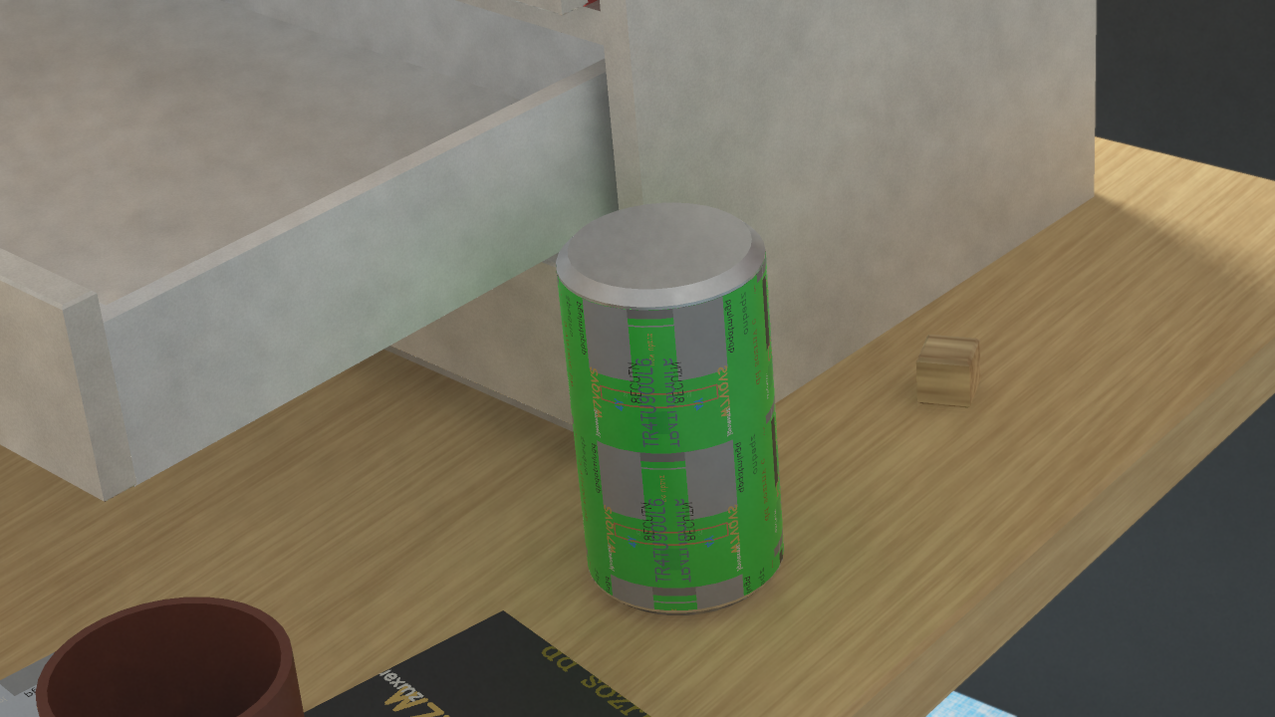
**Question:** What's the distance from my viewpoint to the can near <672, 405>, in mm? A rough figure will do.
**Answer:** Depth: 801 millimetres.

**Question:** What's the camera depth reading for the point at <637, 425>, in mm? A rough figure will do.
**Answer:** About 806 millimetres from the camera.

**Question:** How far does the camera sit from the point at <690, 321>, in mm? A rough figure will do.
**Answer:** Roughly 787 millimetres from the viewpoint.

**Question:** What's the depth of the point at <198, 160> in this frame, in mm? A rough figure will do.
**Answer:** Close to 952 millimetres.

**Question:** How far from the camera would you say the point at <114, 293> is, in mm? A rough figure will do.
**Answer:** It's 866 millimetres away.

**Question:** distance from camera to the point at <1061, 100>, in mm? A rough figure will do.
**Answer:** Close to 1039 millimetres.

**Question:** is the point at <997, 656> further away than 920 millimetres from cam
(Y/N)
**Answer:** Y.

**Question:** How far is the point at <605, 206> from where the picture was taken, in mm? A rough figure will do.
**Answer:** That's 884 millimetres.

